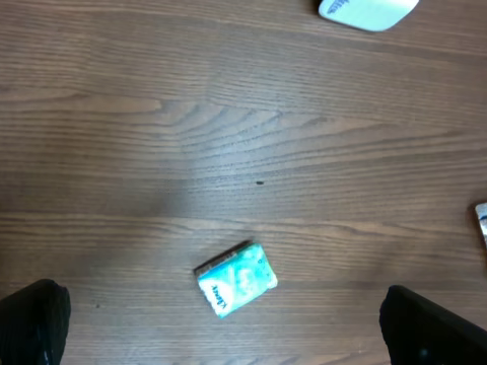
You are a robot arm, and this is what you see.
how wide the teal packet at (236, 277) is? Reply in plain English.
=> That'd be about 73 millimetres.
